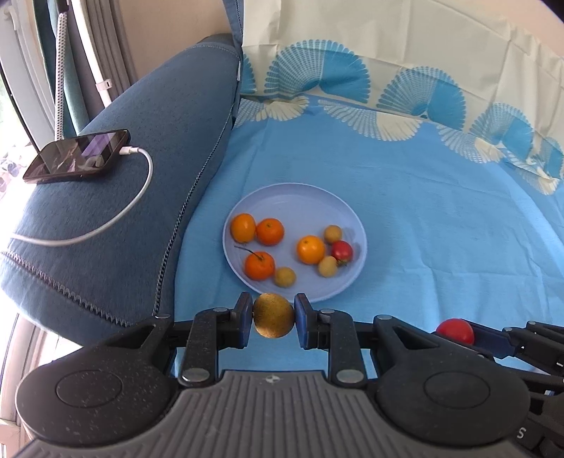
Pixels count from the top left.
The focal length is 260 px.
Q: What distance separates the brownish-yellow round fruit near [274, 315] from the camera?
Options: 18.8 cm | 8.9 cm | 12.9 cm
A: 12.9 cm
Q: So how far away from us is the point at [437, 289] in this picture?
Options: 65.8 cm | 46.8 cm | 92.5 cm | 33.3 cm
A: 33.3 cm
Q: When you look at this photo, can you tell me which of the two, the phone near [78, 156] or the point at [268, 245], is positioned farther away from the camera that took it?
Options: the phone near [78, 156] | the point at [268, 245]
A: the point at [268, 245]
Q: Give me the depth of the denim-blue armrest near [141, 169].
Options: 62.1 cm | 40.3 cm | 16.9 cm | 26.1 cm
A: 26.1 cm
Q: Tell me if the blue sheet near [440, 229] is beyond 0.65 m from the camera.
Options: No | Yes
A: No
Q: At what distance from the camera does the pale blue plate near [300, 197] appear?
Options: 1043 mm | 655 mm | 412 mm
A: 412 mm
